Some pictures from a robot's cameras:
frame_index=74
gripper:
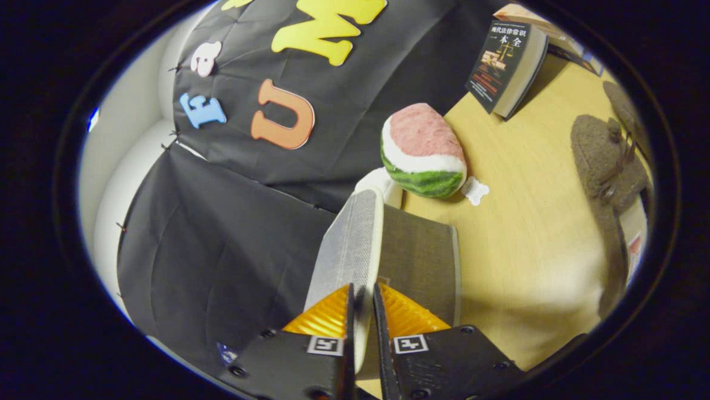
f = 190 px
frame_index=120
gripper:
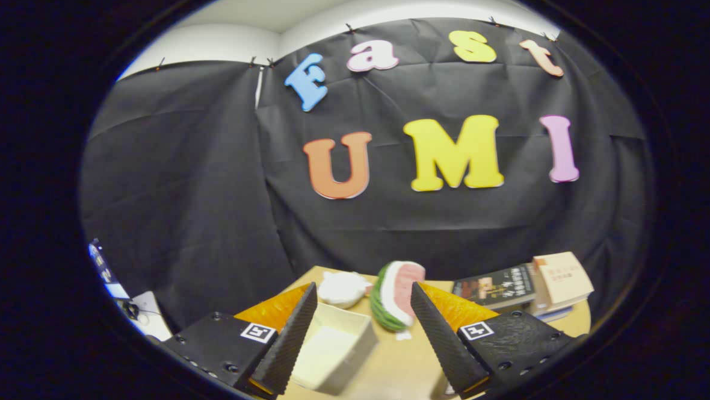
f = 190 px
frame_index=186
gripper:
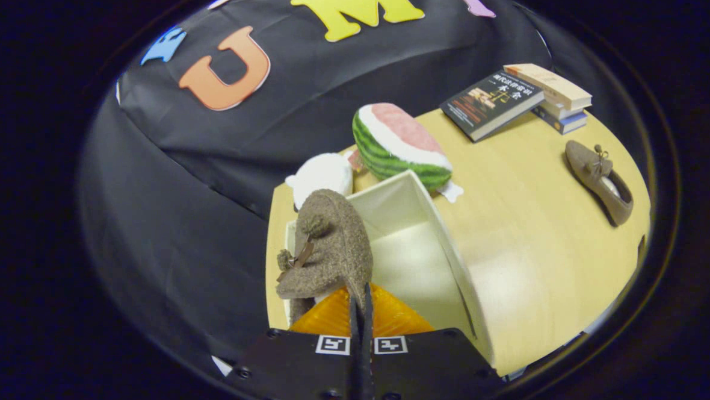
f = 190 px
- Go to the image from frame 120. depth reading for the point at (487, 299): 36.9 centimetres
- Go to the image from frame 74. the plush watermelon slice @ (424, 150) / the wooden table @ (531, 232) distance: 22.2 centimetres
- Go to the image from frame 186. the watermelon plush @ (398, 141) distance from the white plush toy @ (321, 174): 18.5 centimetres
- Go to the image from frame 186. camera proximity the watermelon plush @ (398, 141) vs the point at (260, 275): the watermelon plush @ (398, 141)
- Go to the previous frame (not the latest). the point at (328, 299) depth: 53.1 centimetres
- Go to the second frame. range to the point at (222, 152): 78.1 centimetres
